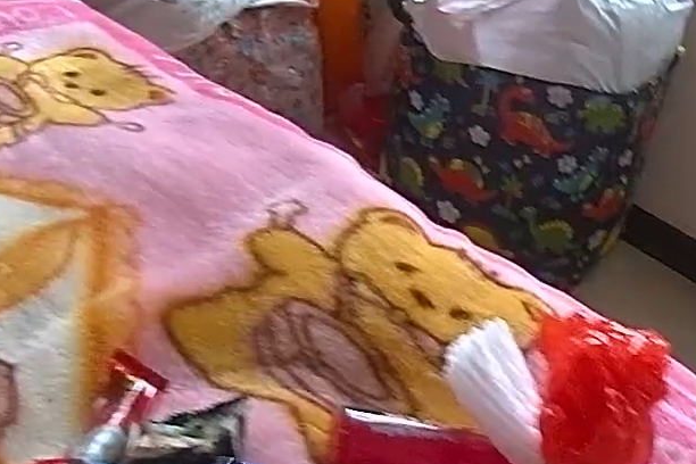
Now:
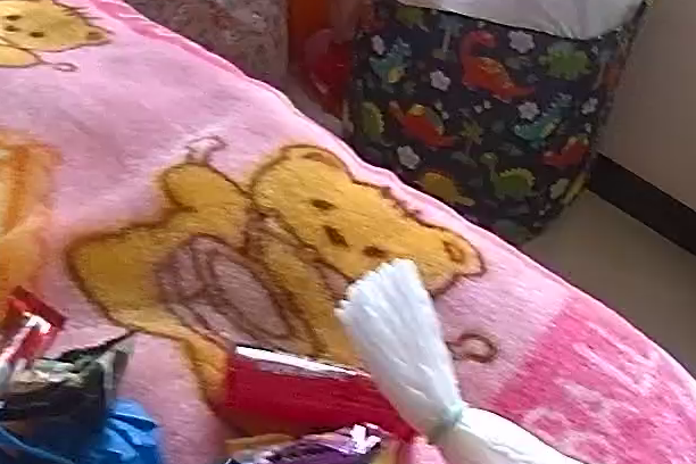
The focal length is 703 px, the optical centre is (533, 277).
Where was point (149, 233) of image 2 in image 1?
[242, 297]
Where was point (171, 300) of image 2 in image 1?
[269, 363]
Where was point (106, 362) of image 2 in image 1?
[231, 427]
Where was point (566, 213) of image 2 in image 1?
[603, 263]
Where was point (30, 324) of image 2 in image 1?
[136, 388]
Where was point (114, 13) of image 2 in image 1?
[172, 71]
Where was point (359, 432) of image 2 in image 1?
out of view
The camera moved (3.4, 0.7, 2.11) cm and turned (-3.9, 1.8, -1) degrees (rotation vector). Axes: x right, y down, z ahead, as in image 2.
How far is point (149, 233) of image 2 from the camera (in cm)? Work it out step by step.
Same point in image 1: (242, 297)
Lens distortion: too large to triangulate
Depth ≈ 32.5 cm
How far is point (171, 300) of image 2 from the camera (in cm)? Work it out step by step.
Same point in image 1: (269, 363)
Lens distortion: too large to triangulate
Depth ≈ 31.3 cm
